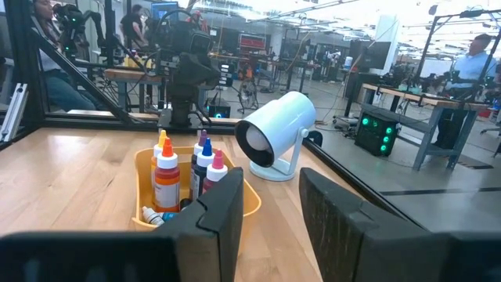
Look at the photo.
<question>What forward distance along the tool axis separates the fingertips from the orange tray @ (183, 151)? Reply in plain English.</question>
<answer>The gripper's remaining advance to be level with the orange tray @ (183, 151) is 31 centimetres.</answer>
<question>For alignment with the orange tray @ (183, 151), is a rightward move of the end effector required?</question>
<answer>nope</answer>
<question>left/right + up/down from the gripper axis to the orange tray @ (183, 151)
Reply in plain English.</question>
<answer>The alignment correction needed for the orange tray @ (183, 151) in the gripper's own frame is 13 centimetres to the left and 11 centimetres down.</answer>
